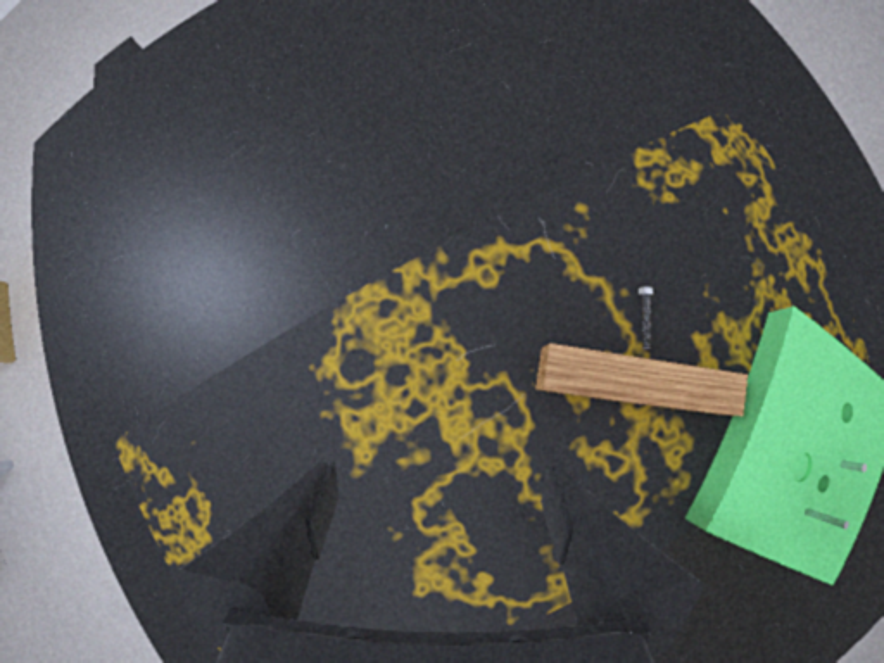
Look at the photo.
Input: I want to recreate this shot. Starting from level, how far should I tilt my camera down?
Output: 82°
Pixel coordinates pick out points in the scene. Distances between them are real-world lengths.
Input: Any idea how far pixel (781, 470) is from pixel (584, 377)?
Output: 0.14 m
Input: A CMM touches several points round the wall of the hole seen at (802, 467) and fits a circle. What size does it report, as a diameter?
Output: 0.02 m
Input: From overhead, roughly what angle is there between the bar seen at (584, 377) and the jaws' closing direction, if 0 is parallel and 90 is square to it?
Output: 8°
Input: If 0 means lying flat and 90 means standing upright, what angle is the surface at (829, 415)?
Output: 0°
